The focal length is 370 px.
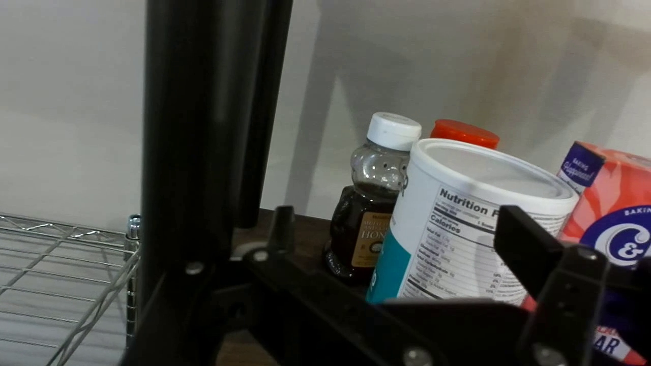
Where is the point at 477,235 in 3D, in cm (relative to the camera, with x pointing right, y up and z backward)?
(8.3, -2.8, -20.7)

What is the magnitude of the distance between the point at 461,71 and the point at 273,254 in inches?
17.45

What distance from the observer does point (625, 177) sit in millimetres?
216

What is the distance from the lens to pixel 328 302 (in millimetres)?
88

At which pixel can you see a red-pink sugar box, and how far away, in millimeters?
[615, 199], 222 millimeters

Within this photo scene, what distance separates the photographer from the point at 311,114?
493 mm

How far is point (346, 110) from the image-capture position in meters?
0.493

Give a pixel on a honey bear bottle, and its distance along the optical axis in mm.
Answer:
[368,224], 296 mm

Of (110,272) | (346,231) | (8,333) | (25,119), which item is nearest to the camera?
(346,231)

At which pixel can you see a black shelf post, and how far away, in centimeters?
[190,127], 10.0 centimeters

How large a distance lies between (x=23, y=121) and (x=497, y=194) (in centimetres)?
55.6

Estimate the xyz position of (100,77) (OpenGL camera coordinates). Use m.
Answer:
(-0.278, 0.130, -0.457)

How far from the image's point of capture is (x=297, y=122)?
0.497m

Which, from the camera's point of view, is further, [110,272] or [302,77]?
[110,272]

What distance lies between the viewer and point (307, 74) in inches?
18.69

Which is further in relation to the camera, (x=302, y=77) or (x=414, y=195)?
(x=302, y=77)

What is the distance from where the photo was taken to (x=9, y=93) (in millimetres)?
460

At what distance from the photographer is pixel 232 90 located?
3.99 inches

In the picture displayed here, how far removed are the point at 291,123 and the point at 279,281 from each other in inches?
16.32

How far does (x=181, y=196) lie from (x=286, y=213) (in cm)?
4.7
